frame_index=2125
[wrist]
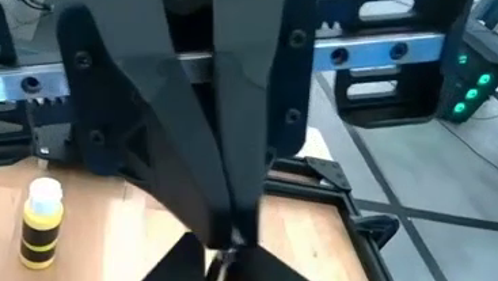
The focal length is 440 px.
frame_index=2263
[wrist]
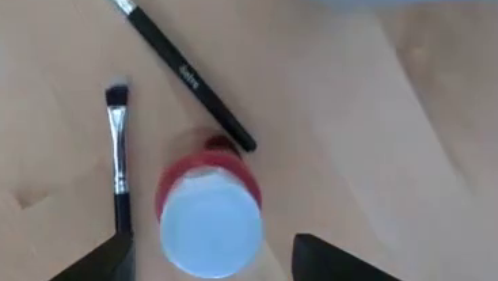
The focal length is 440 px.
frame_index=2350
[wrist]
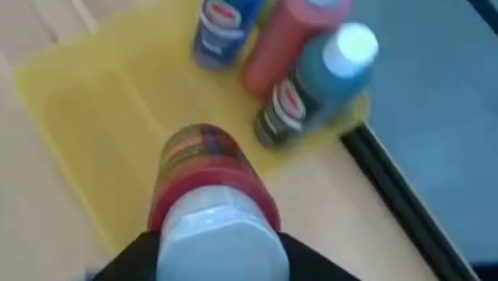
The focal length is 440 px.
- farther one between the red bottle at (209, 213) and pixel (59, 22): pixel (59, 22)
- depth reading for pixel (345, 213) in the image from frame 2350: 43.9 cm
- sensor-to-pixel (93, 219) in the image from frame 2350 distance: 37.4 cm
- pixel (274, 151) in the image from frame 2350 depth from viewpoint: 43.6 cm
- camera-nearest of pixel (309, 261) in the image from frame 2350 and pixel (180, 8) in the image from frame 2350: pixel (309, 261) in the image from frame 2350
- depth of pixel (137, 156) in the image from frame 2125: 13.4 cm
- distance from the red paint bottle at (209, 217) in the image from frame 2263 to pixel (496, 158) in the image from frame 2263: 17.0 cm
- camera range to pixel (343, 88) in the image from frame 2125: 17.7 cm
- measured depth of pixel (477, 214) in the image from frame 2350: 148.4 cm
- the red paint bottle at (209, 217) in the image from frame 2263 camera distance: 11.1 cm
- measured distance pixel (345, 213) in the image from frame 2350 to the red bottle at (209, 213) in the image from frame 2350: 37.0 cm
